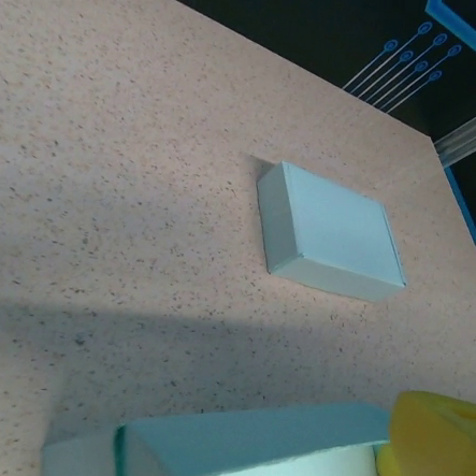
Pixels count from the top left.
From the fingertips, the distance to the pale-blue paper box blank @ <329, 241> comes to 32.7 cm.
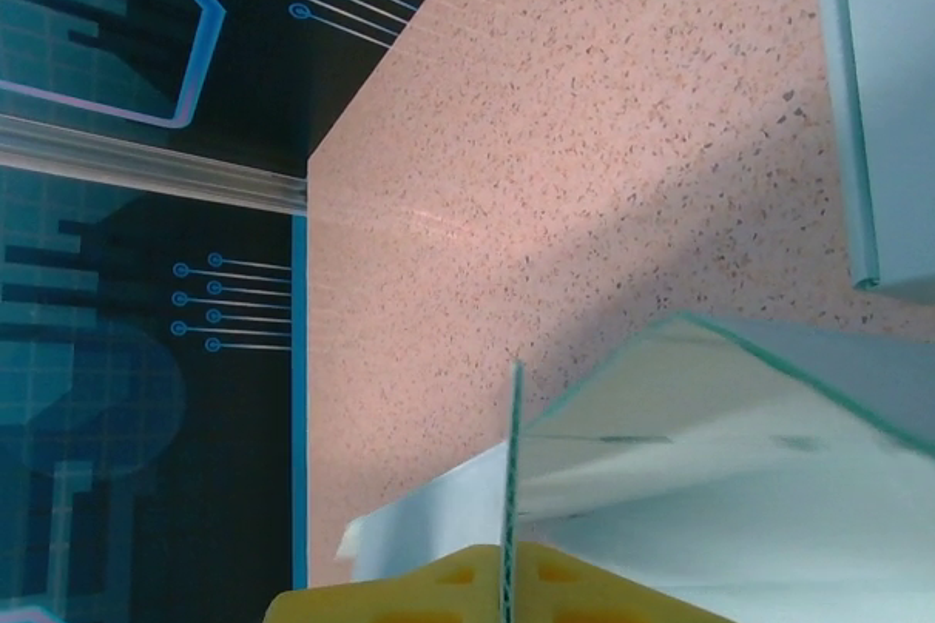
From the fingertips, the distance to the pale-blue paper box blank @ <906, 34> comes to 17.8 cm.
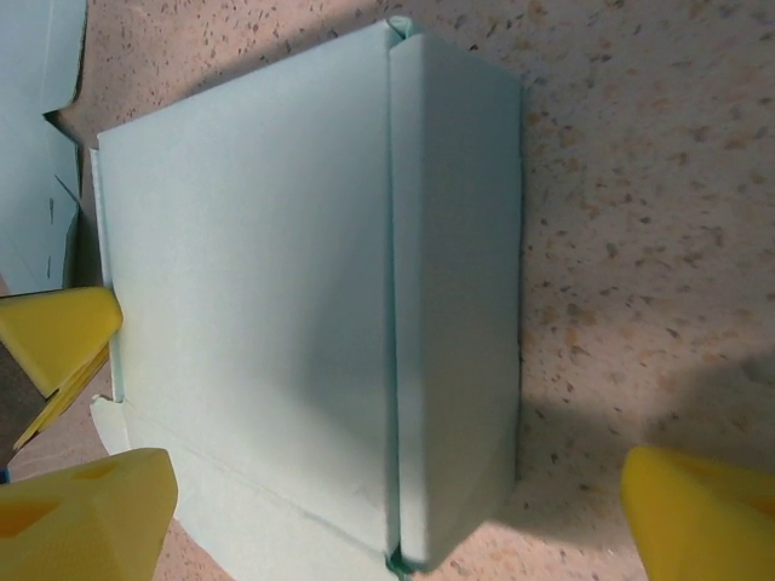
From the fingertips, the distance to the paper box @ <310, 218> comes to 5.4 cm.
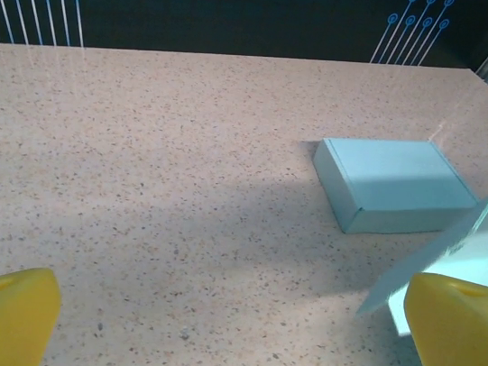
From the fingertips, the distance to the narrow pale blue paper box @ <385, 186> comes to 32.0 cm.
